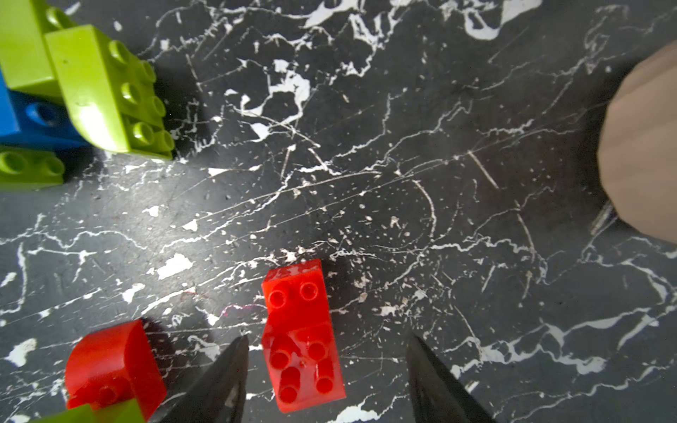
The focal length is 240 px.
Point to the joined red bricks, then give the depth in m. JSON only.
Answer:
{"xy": [302, 336], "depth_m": 0.108}

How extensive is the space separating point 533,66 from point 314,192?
14.4 centimetres

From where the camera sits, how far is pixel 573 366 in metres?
0.16

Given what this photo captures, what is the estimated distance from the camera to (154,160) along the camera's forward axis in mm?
131

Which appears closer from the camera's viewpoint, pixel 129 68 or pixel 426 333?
pixel 129 68

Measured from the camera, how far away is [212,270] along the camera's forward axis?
139mm

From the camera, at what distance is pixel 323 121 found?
0.13 m

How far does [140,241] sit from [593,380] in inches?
11.96

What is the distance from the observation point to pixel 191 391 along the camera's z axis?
0.07 m

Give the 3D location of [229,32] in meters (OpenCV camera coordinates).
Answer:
(-0.053, -0.091, 0.126)

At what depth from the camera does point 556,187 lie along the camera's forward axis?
0.15m

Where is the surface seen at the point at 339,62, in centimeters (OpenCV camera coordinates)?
(0.6, -7.8, 13.1)

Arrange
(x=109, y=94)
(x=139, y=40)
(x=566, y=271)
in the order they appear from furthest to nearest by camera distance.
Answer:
(x=566, y=271) → (x=139, y=40) → (x=109, y=94)

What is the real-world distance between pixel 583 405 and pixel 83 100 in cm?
32.9

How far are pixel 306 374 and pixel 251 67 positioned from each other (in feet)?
0.48

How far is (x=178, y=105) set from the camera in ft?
0.42

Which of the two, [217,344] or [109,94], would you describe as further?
[217,344]

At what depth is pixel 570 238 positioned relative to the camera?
15.0cm
